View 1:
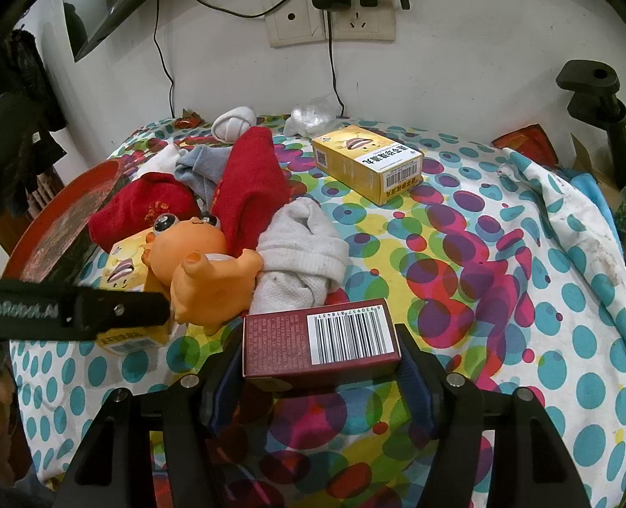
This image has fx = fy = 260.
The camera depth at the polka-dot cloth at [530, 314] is 11 centimeters.
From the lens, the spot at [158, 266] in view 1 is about 13 centimeters away.
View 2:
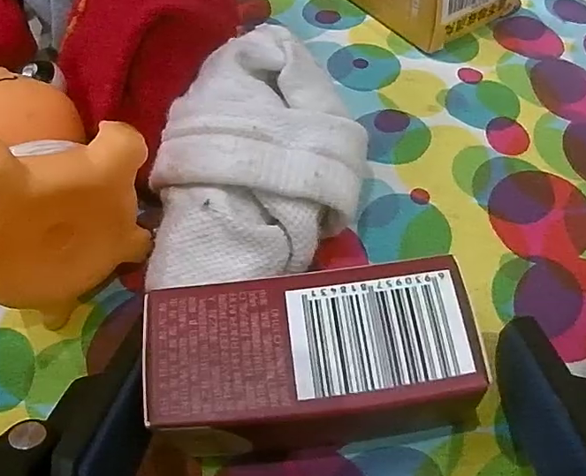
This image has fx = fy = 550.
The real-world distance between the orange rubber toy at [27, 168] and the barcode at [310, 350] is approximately 6 centimeters.
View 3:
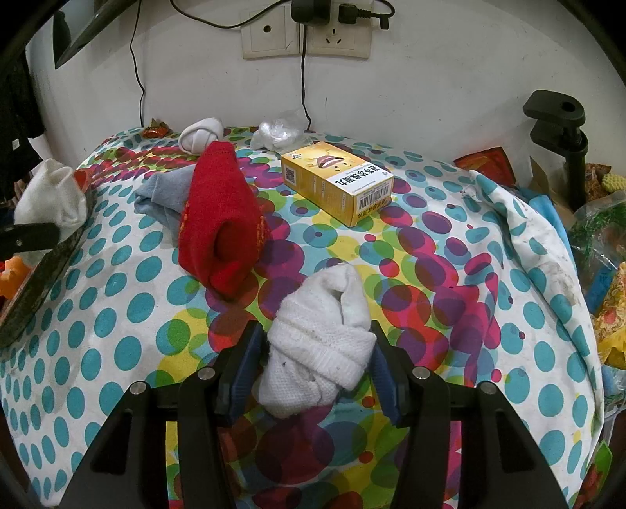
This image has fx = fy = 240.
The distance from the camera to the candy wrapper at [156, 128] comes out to 33 centimeters.
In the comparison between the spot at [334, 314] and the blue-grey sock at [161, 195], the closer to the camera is the spot at [334, 314].
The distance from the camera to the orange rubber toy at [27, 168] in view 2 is 9 centimeters.
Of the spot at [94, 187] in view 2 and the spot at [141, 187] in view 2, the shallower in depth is the spot at [94, 187] in view 2.
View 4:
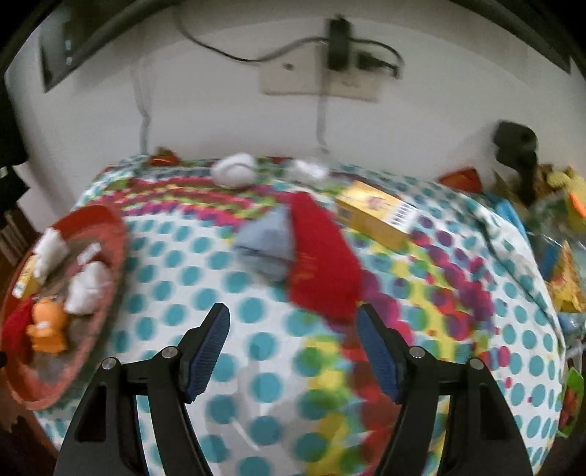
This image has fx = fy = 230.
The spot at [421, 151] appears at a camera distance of 29 centimeters.
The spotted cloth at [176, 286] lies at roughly 20 centimeters from the camera.
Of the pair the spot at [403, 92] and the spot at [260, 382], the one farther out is the spot at [403, 92].
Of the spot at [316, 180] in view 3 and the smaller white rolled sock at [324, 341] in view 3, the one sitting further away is the spot at [316, 180] in view 3.
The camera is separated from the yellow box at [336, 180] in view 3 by 16 centimeters.
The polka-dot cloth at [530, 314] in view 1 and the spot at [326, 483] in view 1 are 14 centimeters apart.
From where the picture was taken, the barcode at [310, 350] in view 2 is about 9 centimeters away.
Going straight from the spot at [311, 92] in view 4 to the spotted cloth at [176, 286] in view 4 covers 30 centimeters.
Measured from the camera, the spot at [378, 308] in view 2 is 10 centimeters away.
